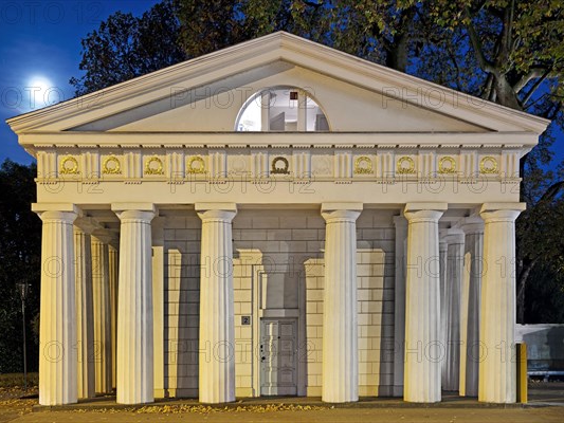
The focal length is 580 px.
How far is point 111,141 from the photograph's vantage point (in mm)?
16138

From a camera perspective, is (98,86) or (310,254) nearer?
(310,254)

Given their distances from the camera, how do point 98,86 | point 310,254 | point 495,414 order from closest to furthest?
point 495,414
point 310,254
point 98,86

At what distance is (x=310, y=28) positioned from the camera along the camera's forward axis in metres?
27.3

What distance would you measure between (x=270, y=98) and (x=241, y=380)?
8854 mm

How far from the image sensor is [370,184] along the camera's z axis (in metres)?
16.5

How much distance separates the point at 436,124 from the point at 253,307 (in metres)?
7.99

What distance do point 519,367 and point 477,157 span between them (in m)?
6.18

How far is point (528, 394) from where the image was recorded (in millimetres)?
19900

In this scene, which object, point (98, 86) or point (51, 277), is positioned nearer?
point (51, 277)

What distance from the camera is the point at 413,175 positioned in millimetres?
16569

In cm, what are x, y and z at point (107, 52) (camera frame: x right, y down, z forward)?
(-1070, -976, 3520)

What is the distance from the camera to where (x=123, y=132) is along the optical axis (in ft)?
53.1

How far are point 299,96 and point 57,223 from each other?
7.82m

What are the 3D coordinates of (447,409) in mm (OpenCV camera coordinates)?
(4655, 5597, 16332)

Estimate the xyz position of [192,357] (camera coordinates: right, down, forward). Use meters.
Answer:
(-2.86, 4.66, 18.29)

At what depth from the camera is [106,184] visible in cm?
1637

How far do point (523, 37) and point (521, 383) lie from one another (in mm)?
13130

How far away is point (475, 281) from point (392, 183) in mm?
4691

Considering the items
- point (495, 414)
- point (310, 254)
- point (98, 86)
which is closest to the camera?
point (495, 414)

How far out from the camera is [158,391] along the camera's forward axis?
1809 cm

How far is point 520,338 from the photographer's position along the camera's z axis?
26670mm
